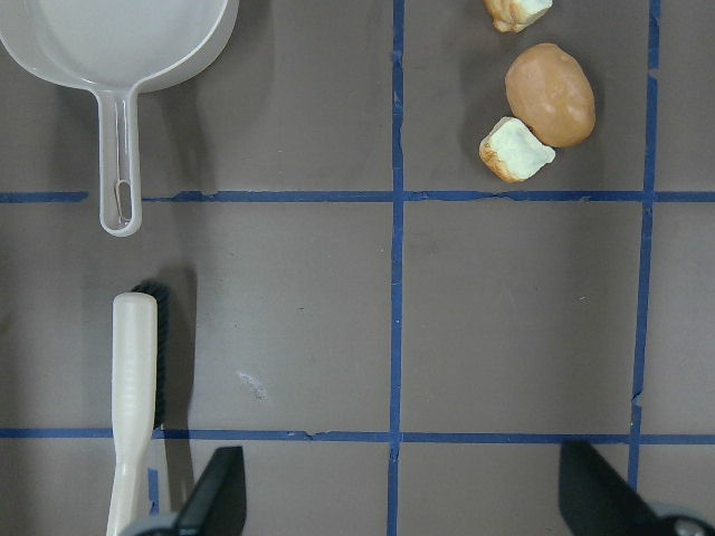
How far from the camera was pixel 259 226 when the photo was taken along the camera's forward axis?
1.654ft

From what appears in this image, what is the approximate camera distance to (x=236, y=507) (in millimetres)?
137

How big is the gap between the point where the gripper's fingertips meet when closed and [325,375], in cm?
36.0

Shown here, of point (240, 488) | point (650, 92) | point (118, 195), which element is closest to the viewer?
point (240, 488)

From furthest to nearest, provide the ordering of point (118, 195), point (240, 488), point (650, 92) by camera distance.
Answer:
point (650, 92) → point (118, 195) → point (240, 488)

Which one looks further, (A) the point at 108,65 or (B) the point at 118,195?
(A) the point at 108,65

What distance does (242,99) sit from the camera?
49.5cm

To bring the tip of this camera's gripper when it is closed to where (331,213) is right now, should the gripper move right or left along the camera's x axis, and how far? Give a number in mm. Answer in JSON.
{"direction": "left", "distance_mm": 39}

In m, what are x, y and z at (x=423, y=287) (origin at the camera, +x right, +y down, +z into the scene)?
(0.062, 0.019, 0.504)

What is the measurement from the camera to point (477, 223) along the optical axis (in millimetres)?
498

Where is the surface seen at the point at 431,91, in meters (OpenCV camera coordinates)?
(0.068, -0.167, 0.489)

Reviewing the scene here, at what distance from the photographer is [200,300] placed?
51.2 cm

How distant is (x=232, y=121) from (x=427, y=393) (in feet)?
1.066

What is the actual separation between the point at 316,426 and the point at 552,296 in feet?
0.865

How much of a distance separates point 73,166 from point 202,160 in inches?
5.05

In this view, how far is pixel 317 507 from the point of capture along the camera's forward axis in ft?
1.722

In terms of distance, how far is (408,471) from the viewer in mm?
519

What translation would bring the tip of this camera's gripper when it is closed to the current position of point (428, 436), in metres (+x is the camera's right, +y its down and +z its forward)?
(0.056, 0.109, 0.356)

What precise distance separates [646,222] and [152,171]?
0.476 m

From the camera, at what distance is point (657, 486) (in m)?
0.513

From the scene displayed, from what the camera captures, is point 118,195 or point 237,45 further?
point 237,45

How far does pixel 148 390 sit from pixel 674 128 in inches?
21.34

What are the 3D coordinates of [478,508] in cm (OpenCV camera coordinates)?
(11.9, 24.1, 52.0)

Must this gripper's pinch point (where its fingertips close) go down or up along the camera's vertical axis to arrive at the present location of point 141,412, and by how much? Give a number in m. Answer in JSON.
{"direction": "down", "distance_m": 0.072}

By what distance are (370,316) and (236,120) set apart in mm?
229

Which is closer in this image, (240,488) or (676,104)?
(240,488)

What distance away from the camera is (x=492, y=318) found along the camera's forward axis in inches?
19.87
